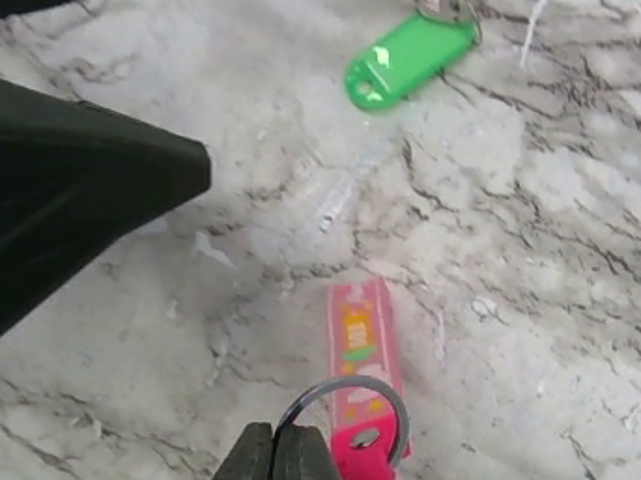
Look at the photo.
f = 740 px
Left or right: which direction should I push the green tag at (419, 47) to close its gap with the photo's centre line?
Left.
Of the two sideways gaps around the green tag at (419, 47), is the gap to the left border the smaller one?
No.
